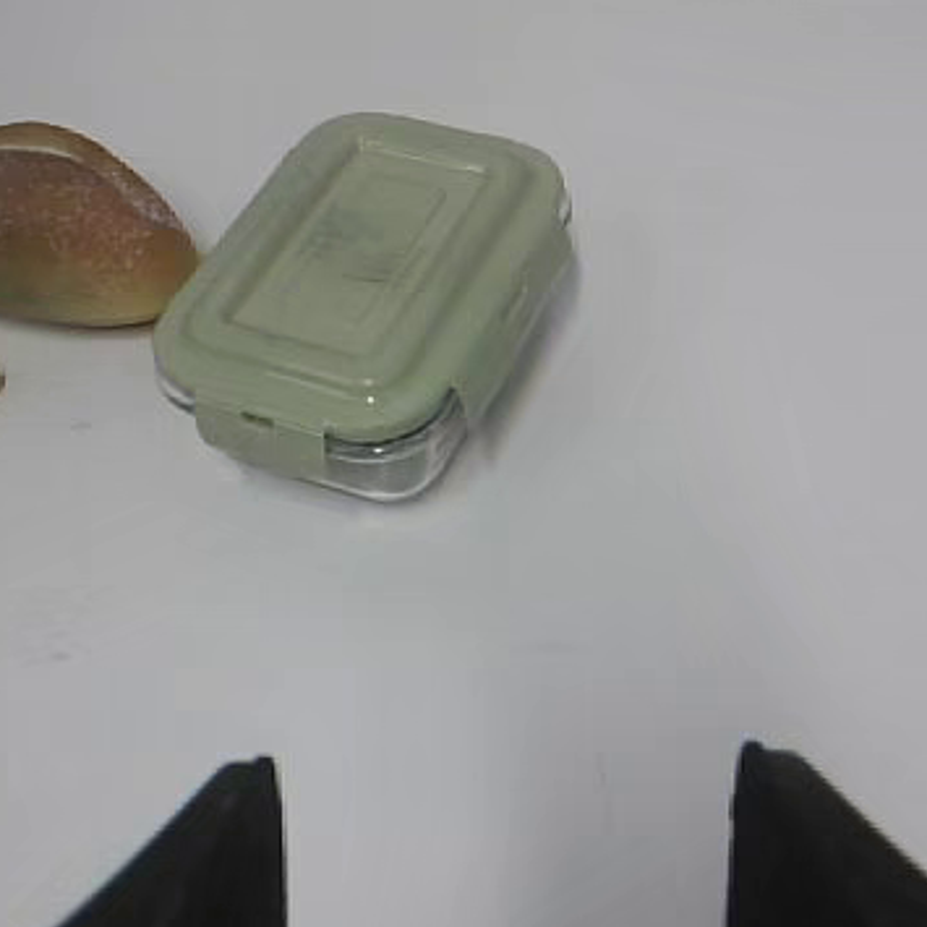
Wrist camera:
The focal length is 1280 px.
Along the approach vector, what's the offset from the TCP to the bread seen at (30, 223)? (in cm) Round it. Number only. 36
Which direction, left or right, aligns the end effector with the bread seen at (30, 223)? left
